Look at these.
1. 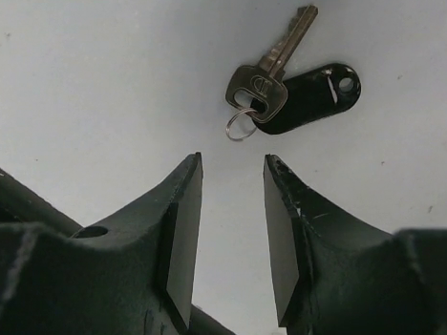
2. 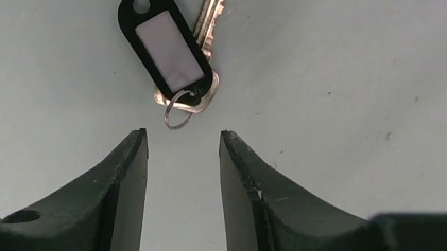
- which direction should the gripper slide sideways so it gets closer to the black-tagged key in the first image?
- right
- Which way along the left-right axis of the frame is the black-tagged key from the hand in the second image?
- left
